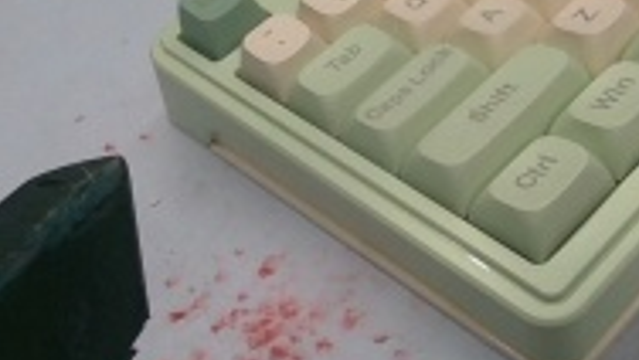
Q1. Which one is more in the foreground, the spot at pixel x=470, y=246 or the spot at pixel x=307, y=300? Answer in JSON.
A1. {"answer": "spot at pixel x=470, y=246"}

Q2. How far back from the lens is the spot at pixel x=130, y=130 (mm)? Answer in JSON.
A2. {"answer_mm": 238}

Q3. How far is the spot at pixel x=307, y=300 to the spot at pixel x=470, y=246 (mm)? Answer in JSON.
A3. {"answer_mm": 48}

